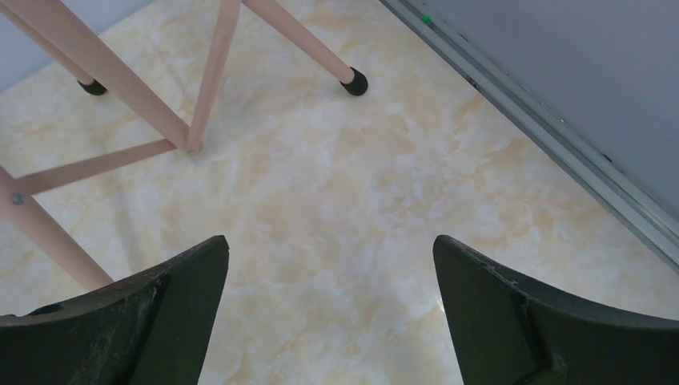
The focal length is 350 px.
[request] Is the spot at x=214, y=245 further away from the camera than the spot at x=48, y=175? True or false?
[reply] false
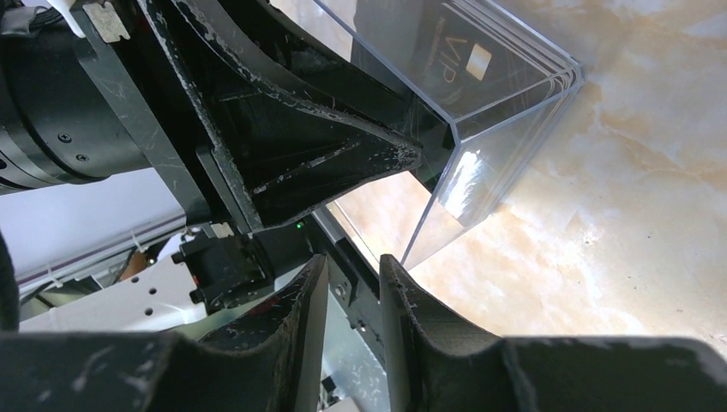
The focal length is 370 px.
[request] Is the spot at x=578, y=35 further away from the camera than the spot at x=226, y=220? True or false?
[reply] false
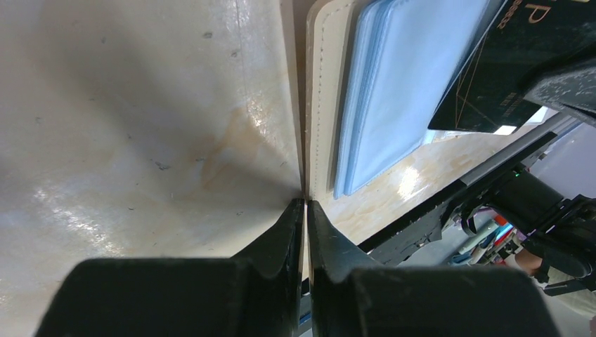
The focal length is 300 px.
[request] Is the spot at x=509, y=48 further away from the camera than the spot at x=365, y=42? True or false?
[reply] true
